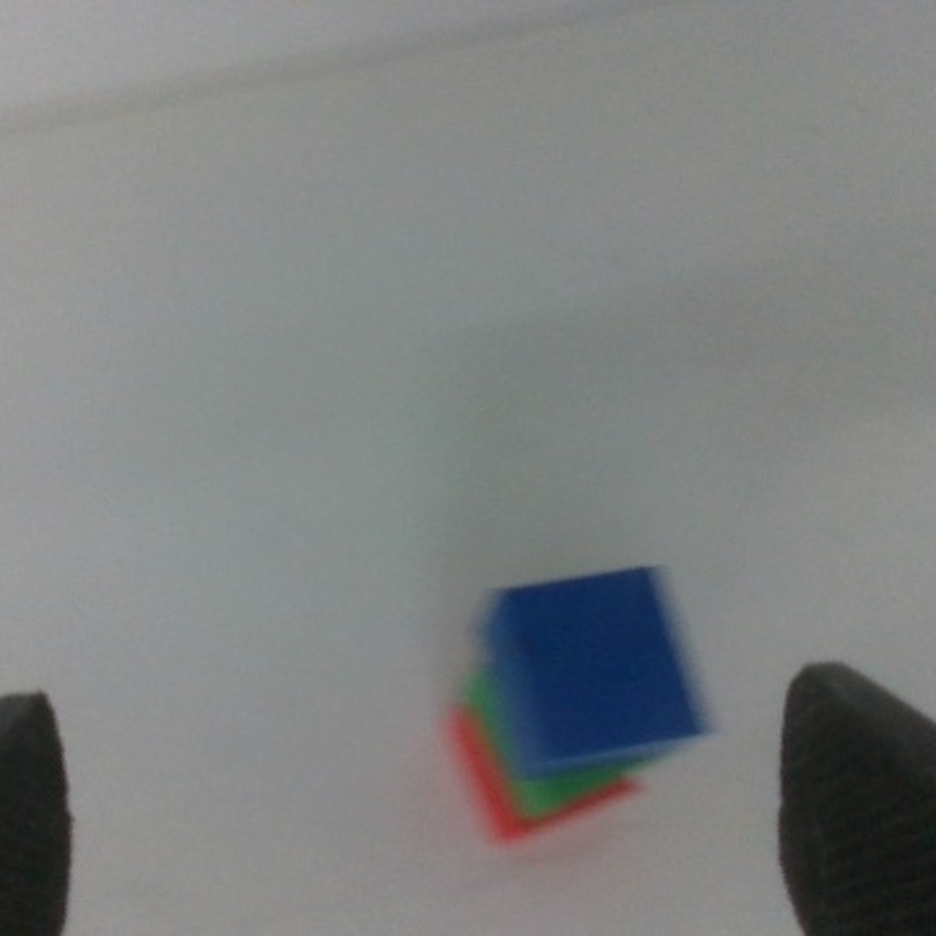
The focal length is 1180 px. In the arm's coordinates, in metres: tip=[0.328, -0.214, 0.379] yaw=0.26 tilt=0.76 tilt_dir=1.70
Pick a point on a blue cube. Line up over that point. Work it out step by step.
Blue cube: pixel (601, 666)
Spot straight below the gripper: (310, 901)
Error right in the image ≈ 0.075 m
Error up in the image ≈ 0.055 m
Image right, in the arm's axes = (cos(yaw), sin(yaw)) = (cos(0.26), sin(0.26)) = (0.966, 0.257)
Image up, in the arm's axes = (-sin(yaw), cos(yaw)) = (-0.257, 0.966)
Move = error right × image right + error up × image up = 0.075 × (0.966, 0.257) + 0.055 × (-0.257, 0.966) = (0.058, 0.072) m
Target = tip + move = (0.328, -0.214) + (0.058, 0.072) = (0.386, -0.142) m
Length of the move = √(0.058² + 0.072²) = 0.092 m
Lined up before the move (within 0.02 m)? 0.092 ≥ 0.02, so no
